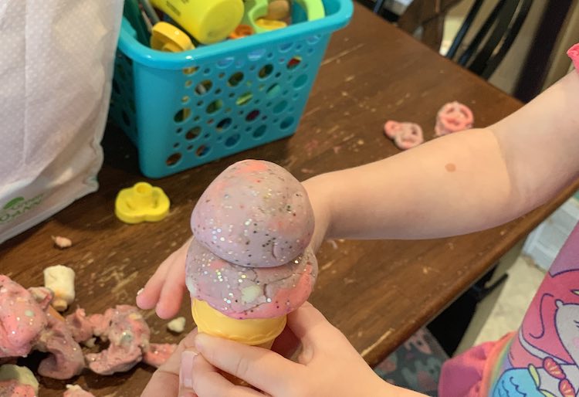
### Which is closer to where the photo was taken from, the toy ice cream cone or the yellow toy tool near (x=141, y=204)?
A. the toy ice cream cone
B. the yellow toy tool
A

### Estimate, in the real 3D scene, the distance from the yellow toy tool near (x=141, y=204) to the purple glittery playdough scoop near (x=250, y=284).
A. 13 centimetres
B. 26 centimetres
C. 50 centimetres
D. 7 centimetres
B

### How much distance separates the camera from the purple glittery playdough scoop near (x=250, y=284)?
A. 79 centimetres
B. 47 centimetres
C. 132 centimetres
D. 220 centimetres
B

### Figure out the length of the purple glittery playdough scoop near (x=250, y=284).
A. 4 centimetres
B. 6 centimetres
B

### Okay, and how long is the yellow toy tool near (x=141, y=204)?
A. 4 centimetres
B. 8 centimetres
A

